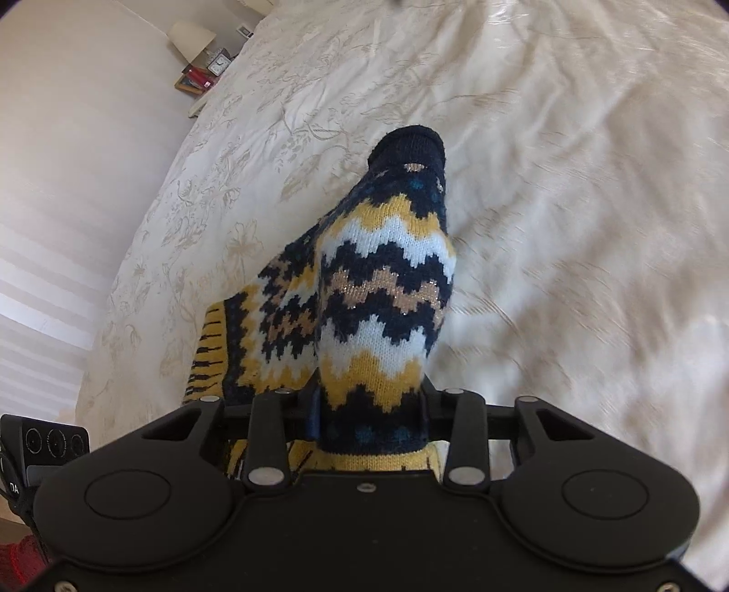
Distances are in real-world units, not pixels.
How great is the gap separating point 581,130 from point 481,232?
0.100 metres

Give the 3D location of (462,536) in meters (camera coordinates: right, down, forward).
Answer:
(0.015, 0.037, 0.042)

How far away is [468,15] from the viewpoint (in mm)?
274

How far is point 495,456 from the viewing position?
0.126 meters

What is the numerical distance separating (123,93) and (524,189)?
1.790 meters

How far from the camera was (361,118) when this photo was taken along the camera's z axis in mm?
300

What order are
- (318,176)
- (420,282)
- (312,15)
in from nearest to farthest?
(420,282)
(318,176)
(312,15)

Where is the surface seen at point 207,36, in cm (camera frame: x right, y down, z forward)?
(-79.0, -128.8, 115.9)

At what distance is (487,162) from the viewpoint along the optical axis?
7.93 inches

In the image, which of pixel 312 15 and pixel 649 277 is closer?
pixel 649 277

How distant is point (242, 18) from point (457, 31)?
1.588 meters

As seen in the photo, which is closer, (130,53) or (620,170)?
(620,170)

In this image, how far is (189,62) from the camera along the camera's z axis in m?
1.213

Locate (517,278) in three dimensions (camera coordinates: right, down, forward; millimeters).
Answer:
(79, -11, 169)

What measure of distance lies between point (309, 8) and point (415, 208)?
96.2cm

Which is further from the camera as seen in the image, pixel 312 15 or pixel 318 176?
pixel 312 15

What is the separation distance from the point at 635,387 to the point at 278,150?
401mm

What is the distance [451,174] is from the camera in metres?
0.216

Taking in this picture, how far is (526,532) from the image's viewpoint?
40mm

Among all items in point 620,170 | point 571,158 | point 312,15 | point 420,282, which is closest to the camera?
point 420,282

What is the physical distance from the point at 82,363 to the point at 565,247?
1.467 m

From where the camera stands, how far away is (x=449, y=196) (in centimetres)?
21.2

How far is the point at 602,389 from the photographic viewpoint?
0.385 ft
